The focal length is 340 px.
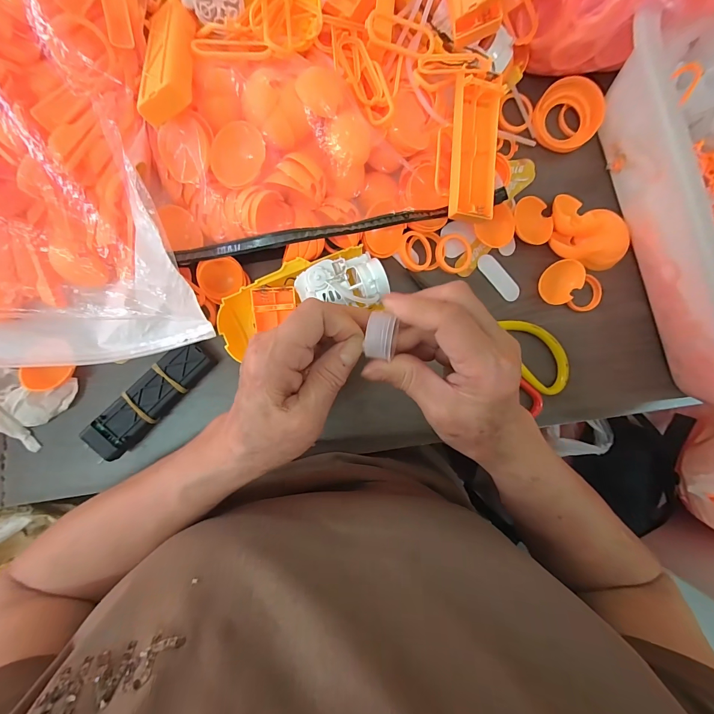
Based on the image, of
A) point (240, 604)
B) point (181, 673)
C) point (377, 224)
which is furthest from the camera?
point (377, 224)

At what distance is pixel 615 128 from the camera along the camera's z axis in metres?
0.298

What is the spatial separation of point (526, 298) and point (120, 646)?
1.199 ft

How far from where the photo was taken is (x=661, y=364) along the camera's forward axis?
334mm

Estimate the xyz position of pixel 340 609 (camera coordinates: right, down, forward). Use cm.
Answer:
(-0.8, 11.8, 15.8)

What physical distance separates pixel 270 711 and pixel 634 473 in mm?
585

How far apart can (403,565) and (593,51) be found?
1.335ft

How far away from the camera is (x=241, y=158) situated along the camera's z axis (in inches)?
9.47

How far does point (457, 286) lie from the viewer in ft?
0.608

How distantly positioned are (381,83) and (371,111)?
0.070ft

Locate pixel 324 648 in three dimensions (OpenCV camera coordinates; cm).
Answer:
(-1.4, 12.5, 14.6)

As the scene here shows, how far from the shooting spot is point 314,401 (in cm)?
18.0

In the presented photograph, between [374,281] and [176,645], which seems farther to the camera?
[374,281]

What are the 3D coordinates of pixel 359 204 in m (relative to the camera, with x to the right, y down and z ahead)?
(0.002, -0.135, 0.298)

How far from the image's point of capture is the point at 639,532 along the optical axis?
20.45 inches

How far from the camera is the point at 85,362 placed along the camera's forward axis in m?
0.274

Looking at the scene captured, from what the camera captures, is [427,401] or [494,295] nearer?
[427,401]

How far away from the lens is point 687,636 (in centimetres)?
21.0

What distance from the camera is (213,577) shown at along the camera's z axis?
17.1cm

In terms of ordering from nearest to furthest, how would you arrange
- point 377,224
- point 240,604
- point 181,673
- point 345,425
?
1. point 181,673
2. point 240,604
3. point 377,224
4. point 345,425

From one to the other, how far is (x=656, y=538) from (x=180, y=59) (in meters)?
0.854

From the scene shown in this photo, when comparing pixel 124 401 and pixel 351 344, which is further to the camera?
pixel 124 401

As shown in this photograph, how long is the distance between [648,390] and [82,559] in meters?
0.485
